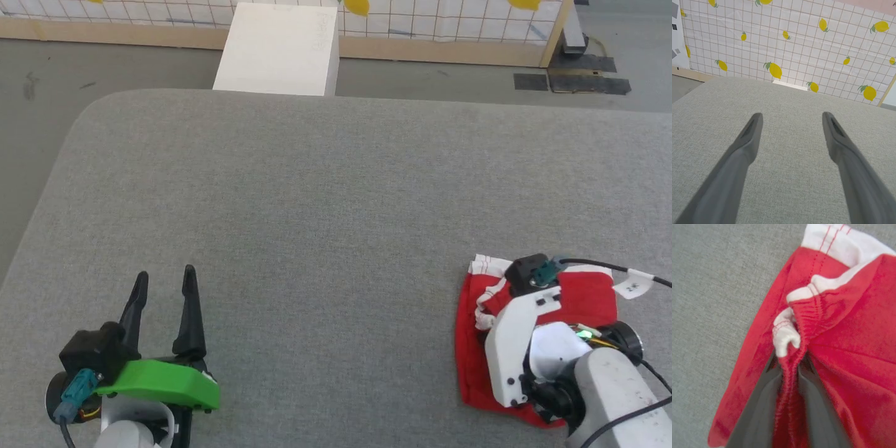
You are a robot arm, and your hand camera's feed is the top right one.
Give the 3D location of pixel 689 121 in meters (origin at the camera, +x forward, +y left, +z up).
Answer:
(0.264, 0.162, -0.016)

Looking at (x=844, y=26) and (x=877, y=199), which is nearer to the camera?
(x=877, y=199)

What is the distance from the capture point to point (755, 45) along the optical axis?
0.80 meters

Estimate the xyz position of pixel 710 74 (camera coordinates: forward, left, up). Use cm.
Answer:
(92.8, 44.2, 22.7)

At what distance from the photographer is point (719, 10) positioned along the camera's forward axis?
2.383 feet

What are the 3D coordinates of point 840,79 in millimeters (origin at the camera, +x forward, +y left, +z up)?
(820, -307, 173)

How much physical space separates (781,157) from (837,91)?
2.382ft

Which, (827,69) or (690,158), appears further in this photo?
(827,69)

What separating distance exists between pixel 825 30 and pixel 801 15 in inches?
5.06

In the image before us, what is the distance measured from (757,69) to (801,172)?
0.75 m

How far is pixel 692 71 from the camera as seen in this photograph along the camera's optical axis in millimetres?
934

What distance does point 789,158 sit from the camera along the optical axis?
22.8cm

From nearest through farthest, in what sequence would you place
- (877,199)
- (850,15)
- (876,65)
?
(877,199), (850,15), (876,65)

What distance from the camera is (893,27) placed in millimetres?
649

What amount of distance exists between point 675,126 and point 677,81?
85.9cm

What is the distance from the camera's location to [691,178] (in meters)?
0.18

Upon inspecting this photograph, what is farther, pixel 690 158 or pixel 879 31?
pixel 879 31

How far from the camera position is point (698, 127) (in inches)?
10.02

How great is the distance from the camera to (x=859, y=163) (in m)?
0.07

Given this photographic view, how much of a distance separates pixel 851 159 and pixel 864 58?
81.5 centimetres

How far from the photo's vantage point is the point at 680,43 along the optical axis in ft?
2.76

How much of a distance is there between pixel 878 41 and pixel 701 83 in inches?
39.25

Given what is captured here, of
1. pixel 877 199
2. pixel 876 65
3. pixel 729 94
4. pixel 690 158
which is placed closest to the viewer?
pixel 877 199
